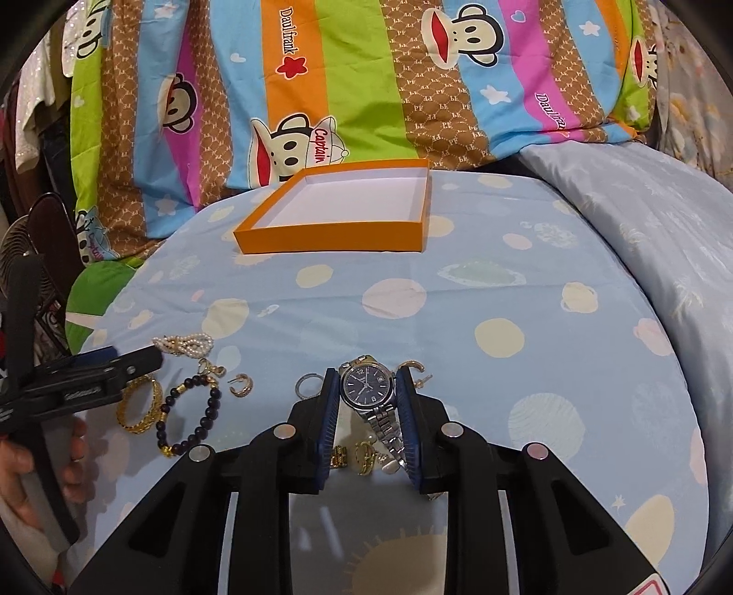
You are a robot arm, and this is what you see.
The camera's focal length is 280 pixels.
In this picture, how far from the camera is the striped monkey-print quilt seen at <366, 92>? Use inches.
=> 17.5 in
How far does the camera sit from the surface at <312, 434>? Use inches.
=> 2.9 in
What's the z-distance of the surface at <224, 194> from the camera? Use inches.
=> 21.4 in
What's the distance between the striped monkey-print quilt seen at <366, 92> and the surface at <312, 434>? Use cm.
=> 59.5 cm
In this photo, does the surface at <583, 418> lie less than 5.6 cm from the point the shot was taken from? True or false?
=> False
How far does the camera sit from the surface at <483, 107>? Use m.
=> 0.429 m
